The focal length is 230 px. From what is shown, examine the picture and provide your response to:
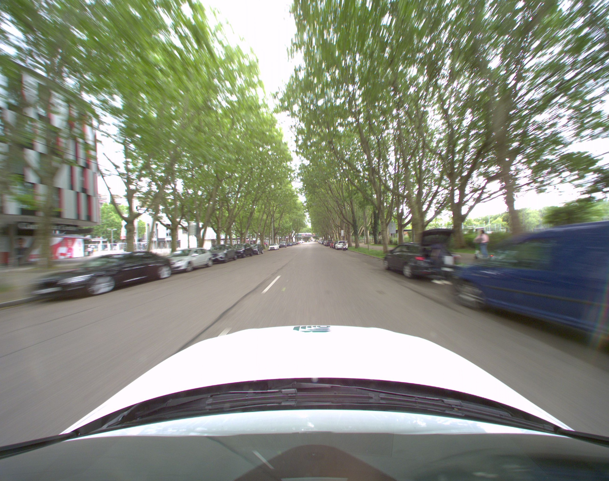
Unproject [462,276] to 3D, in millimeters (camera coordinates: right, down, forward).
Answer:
(3579, 849, 5294)

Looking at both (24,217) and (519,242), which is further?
(24,217)

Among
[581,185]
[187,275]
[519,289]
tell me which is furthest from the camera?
[581,185]

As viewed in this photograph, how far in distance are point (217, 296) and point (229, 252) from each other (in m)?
14.5

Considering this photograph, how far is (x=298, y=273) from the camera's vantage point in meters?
10.7

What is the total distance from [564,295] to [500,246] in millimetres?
1328

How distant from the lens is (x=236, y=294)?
6587 millimetres

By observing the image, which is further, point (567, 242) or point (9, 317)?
point (9, 317)

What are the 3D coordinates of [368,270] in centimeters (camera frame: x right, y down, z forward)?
(298, 154, 1133)

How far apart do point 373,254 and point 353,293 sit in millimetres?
17627

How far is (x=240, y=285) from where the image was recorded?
26.3ft

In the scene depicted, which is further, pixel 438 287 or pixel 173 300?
pixel 438 287

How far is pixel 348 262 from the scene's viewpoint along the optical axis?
52.0ft

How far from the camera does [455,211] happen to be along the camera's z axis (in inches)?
862

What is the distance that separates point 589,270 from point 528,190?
2698 centimetres

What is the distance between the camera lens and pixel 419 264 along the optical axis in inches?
330

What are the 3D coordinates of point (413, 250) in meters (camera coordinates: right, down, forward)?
(4.22, 0.43, 9.14)

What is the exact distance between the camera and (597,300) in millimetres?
3051

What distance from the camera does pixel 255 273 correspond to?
11329mm

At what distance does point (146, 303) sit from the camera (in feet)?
19.9

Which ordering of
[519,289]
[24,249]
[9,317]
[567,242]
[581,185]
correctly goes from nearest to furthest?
[567,242] → [519,289] → [9,317] → [581,185] → [24,249]

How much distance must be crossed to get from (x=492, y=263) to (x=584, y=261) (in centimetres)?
144

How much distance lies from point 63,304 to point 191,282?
3520mm
